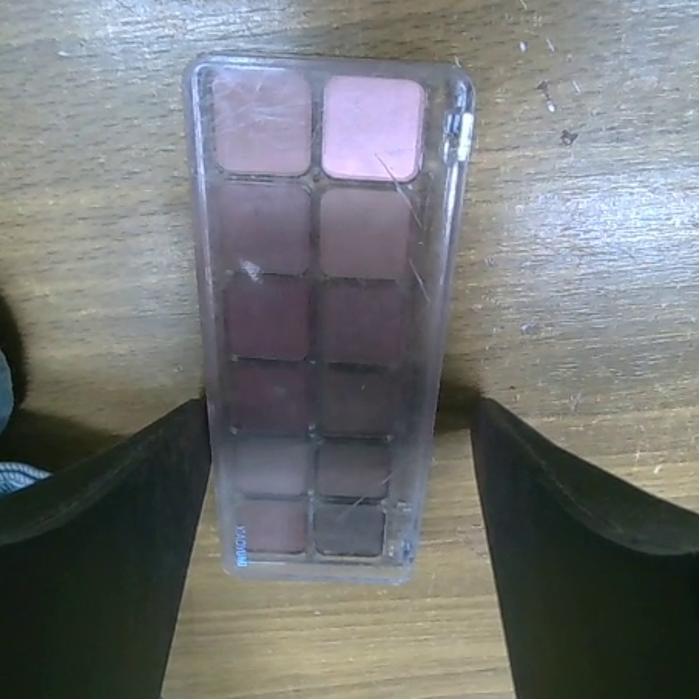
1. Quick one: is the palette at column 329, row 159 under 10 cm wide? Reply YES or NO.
YES
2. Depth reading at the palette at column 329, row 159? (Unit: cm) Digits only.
11.8
